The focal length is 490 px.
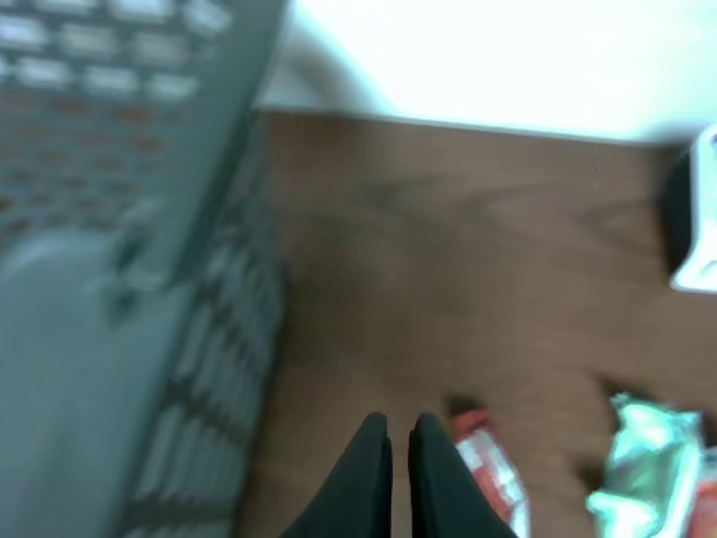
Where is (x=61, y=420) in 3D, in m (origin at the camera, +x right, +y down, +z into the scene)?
(-0.199, 0.103, 0.342)

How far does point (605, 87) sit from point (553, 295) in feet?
0.63

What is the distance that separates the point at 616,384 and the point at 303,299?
25.9 cm

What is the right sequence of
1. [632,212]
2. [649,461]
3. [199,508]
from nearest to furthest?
[199,508]
[649,461]
[632,212]

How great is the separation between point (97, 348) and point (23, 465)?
0.08 meters

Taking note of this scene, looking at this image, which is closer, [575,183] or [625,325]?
[625,325]

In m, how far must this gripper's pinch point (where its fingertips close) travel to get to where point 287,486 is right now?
0.28

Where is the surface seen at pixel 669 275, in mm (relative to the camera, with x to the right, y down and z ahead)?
(276, 6, 407)

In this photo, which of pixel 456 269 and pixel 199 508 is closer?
pixel 199 508

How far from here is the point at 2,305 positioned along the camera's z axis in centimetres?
38.3

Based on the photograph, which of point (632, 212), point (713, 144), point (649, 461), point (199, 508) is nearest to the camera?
point (199, 508)

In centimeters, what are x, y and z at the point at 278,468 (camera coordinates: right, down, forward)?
(-5.6, 14.1, 34.7)

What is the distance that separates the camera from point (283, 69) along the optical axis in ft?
1.49

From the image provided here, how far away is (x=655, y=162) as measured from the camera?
463 millimetres

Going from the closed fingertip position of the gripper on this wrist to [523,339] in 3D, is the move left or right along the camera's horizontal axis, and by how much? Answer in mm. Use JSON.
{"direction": "right", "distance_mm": 128}

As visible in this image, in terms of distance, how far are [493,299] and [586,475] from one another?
14.9 centimetres

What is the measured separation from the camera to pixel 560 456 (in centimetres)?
34.3

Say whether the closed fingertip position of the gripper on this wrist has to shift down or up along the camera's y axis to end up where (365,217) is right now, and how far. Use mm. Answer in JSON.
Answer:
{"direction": "up", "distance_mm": 80}

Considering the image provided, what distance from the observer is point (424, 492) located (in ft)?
0.21

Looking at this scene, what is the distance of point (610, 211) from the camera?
1.439 ft

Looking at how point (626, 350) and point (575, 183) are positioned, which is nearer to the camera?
point (626, 350)

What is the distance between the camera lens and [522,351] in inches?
14.97

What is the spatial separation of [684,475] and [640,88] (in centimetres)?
32.0

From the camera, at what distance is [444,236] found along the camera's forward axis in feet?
1.41

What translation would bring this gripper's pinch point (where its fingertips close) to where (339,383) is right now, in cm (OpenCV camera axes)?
(-2.0, 5.3, 27.9)

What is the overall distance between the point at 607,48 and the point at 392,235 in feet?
0.78

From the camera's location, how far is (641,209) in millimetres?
439
